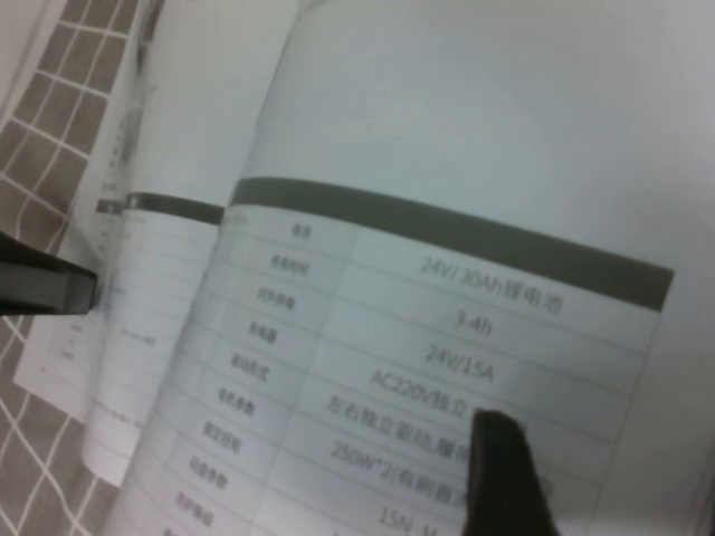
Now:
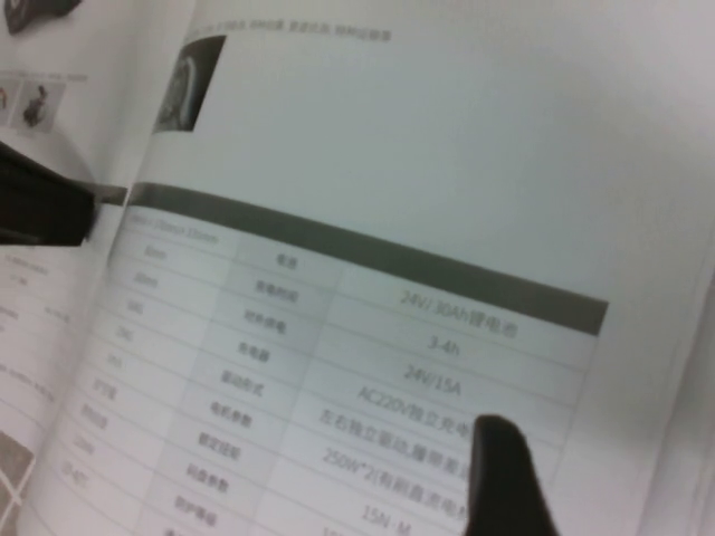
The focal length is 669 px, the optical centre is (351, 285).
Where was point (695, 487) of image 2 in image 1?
out of view
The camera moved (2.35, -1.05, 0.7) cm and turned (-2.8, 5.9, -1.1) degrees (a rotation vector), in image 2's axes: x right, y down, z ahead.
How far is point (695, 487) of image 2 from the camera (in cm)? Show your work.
Match in image 1: out of view, so can't triangulate
Depth ~ 14.1 cm
